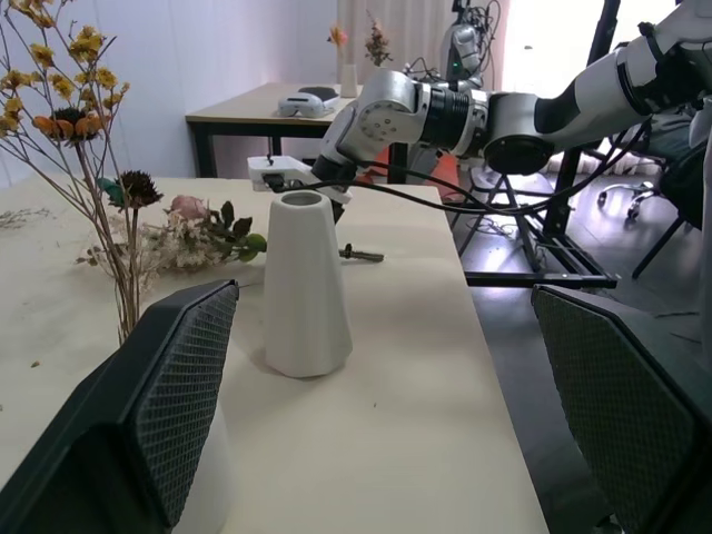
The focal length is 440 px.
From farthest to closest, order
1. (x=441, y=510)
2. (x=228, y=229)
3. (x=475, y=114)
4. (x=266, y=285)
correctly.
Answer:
(x=228, y=229) > (x=475, y=114) > (x=266, y=285) > (x=441, y=510)

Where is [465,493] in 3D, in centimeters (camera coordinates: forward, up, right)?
(27.4, -14.2, 7.0)

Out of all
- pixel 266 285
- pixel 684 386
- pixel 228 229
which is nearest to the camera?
pixel 684 386

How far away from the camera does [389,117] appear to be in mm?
413

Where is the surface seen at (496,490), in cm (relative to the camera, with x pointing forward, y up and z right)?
(27.6, -14.1, 9.1)

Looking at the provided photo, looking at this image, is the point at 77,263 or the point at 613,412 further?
the point at 77,263

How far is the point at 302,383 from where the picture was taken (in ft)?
1.194

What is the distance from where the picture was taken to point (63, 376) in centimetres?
37.1

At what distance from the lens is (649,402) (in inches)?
2.54

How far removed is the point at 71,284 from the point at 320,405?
359 mm

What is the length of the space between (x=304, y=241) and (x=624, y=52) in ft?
1.010

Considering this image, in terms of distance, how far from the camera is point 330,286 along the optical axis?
1.068 ft

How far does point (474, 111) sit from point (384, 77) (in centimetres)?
9.1

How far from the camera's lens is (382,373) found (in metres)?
0.375

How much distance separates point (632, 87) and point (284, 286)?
322 mm

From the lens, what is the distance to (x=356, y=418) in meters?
0.331

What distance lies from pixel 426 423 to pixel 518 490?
0.076 metres

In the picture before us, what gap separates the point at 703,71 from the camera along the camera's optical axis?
0.321 metres

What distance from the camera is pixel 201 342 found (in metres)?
0.080

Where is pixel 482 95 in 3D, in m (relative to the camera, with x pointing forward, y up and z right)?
(0.422, 0.168, 0.125)

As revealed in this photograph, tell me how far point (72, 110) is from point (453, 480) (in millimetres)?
324

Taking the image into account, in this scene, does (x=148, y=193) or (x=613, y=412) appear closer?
(x=613, y=412)

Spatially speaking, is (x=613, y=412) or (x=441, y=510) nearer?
(x=613, y=412)
